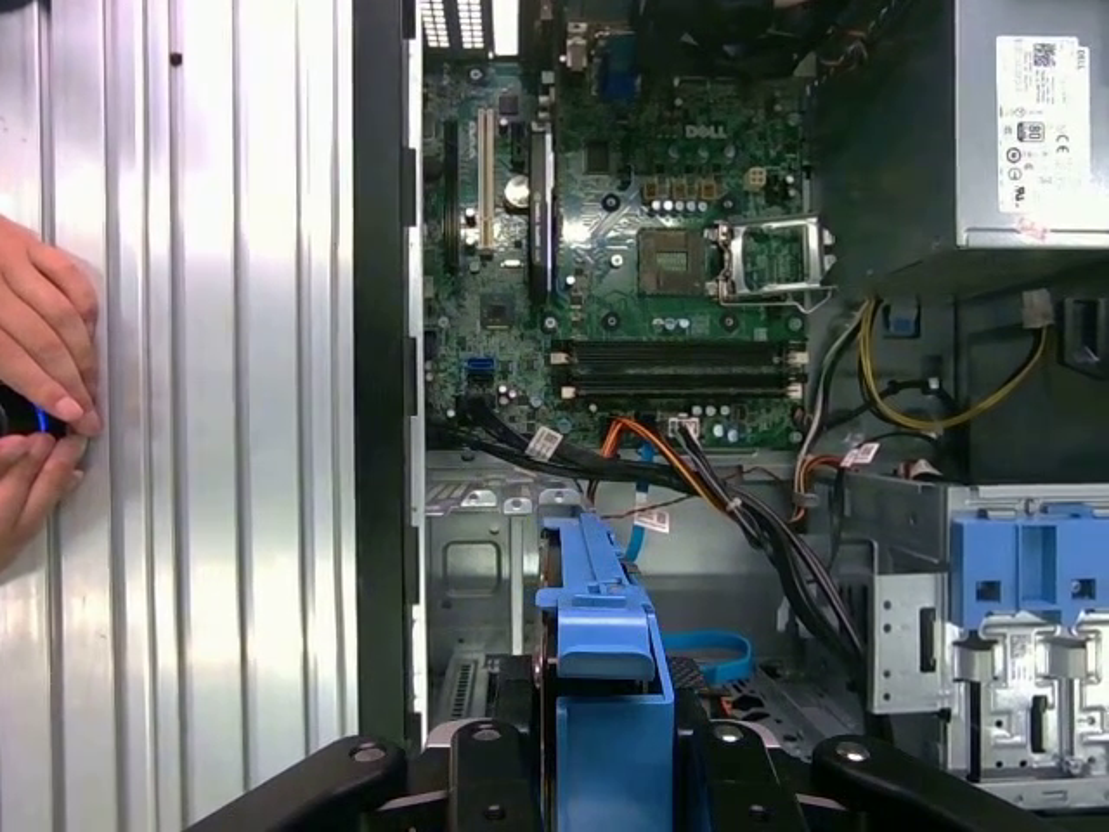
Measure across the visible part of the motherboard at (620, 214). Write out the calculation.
True size ≈ 21.9 cm
Edges: (620, 42), (620, 413)
Apparent size = 413 − 42 = 371 px
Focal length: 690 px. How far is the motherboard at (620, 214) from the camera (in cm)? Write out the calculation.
Distance = focal length × true size / apparent size = 690 × 21.9 / 371 = 40.7 cm
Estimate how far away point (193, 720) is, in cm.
44.1
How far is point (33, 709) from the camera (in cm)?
43.5
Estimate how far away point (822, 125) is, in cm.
43.0
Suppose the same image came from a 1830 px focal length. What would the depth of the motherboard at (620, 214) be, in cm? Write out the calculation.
Distance = focal length × true size / apparent size = 1830 × 21.9 / 371 = 108.0 cm
